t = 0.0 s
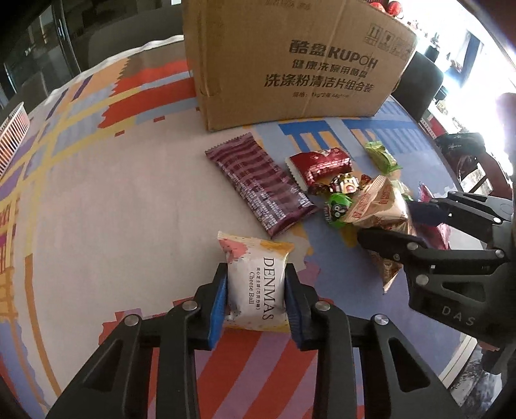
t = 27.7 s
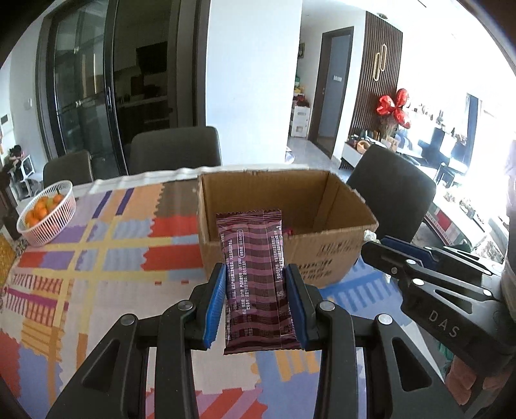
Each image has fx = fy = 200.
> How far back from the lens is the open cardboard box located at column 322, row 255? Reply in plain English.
Around 24.4 cm.
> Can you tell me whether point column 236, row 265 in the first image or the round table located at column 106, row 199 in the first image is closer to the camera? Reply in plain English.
Point column 236, row 265 in the first image is closer to the camera.
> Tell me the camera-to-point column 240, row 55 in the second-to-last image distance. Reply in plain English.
10.5 cm.
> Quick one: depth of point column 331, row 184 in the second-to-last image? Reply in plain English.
Point column 331, row 184 in the second-to-last image sits about 15.2 cm away.
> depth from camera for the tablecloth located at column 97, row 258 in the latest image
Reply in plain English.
That's 32.5 cm.
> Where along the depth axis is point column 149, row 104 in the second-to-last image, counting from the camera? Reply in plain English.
It's about 19.3 cm away.
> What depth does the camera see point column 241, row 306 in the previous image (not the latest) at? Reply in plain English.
Roughly 9.5 cm.
